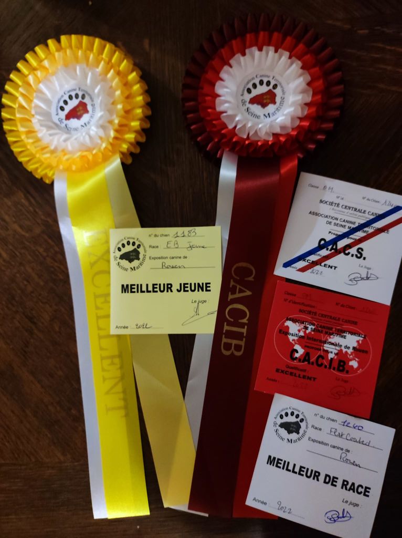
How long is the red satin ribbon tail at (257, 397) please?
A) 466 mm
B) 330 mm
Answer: B
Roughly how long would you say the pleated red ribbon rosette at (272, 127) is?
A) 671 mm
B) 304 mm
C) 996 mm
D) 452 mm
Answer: D
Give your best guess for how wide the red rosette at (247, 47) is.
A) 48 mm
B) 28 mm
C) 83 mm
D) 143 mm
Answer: D
